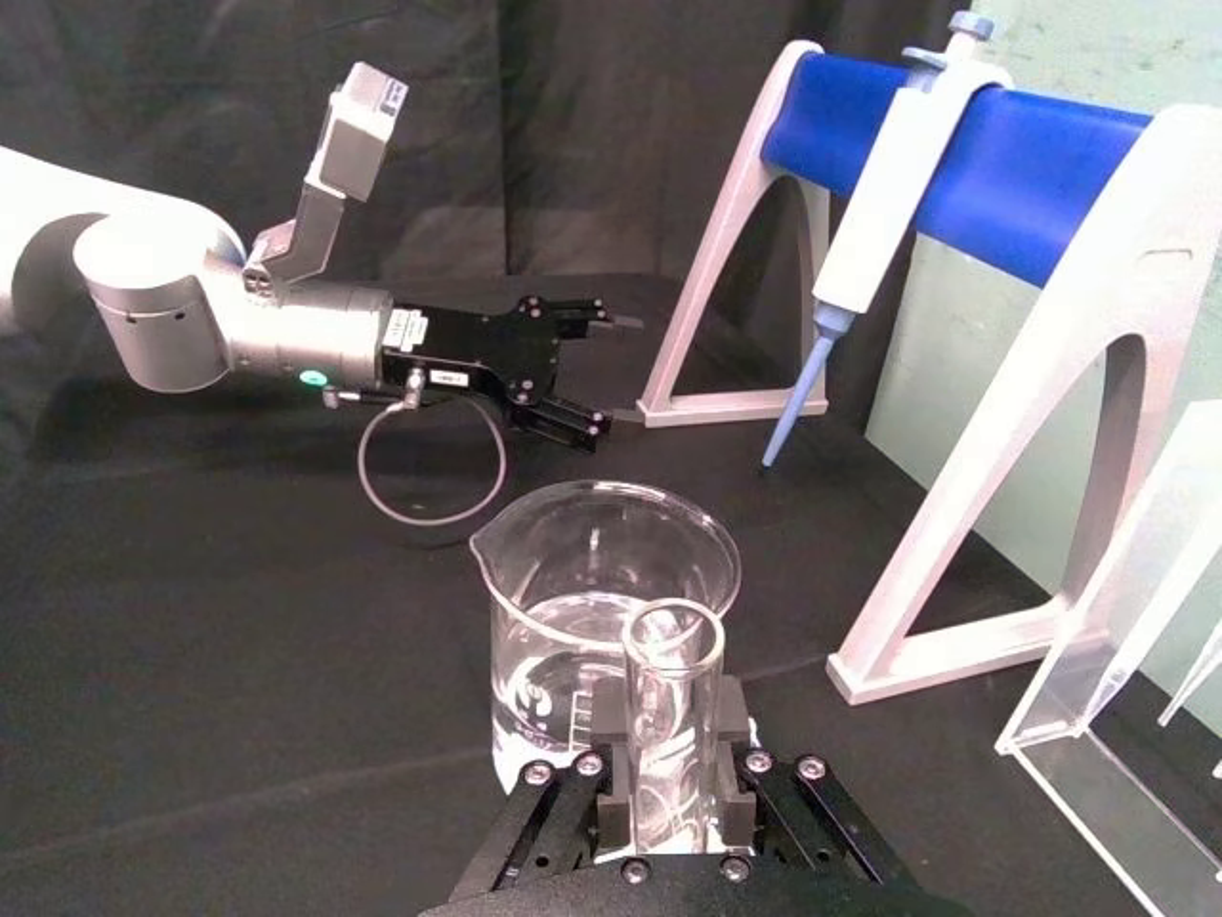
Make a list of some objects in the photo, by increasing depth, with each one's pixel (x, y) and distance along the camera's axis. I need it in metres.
1. blue and white rack: [1116, 216]; 0.270 m
2. clear acrylic stand: [1156, 560]; 0.288 m
3. glass beaker: [564, 566]; 0.309 m

